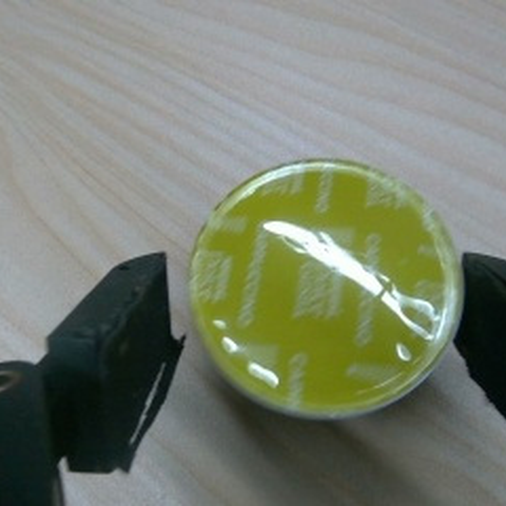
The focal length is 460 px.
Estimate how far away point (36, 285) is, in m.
0.132
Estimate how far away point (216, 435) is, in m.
0.115
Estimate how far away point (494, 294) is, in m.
0.081
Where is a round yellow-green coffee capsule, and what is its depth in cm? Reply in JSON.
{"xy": [327, 283], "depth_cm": 7.8}
